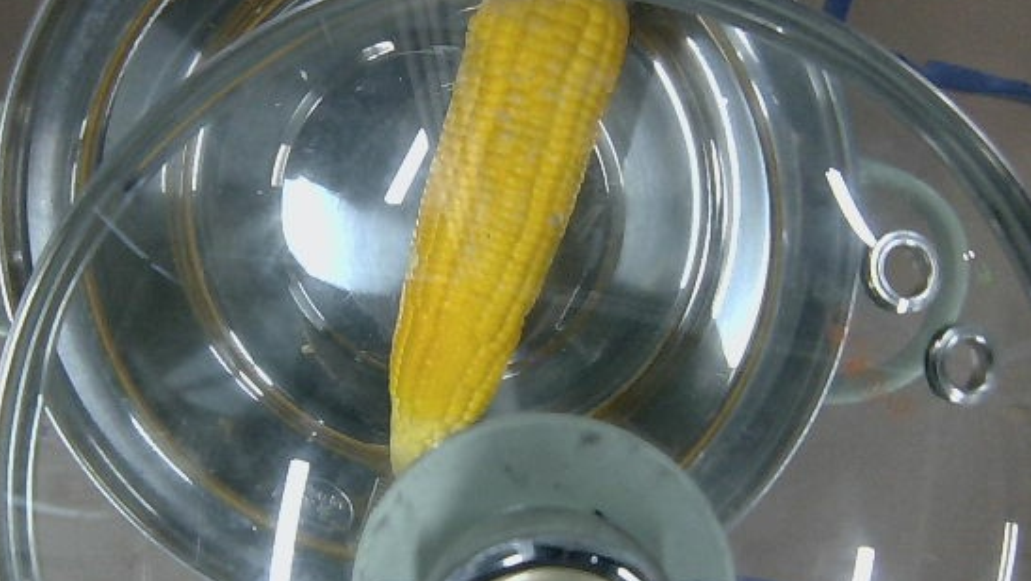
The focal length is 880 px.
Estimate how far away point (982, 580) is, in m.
0.40
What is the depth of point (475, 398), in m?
0.30
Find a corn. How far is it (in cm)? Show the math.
Position in the image: (502, 225)
Opposite edges: (420, 211), (559, 248)
Size in pixels = √((559 − 420)² + (248 − 211)²) = 144 px
Physical size ≈ 4.7 cm
Distance = focal length × physical size / size in pixels = 880 × 4.7 / 144 = 28.7 cm
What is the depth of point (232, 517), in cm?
27.2
